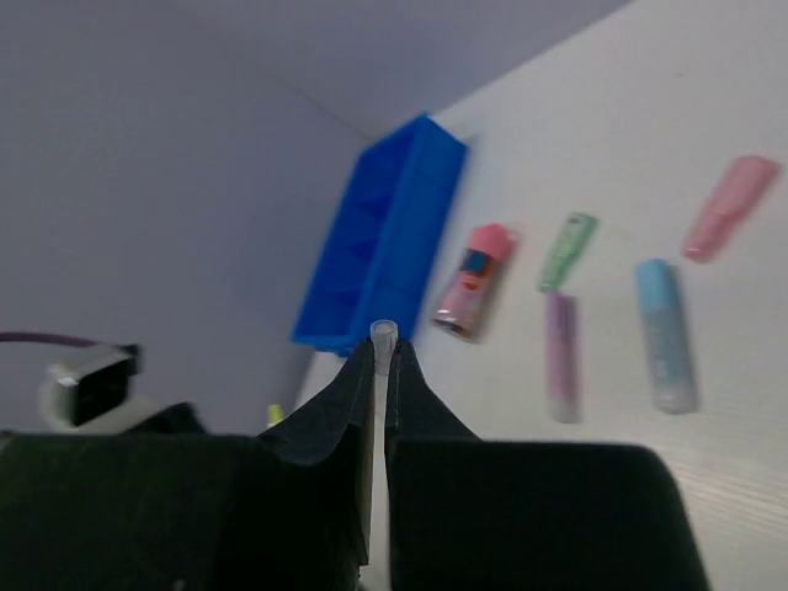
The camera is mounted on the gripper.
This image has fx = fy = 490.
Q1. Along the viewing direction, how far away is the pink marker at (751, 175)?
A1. roughly 34.0 cm

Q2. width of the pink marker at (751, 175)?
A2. roughly 2.7 cm

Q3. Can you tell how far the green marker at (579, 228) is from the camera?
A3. roughly 45.4 cm

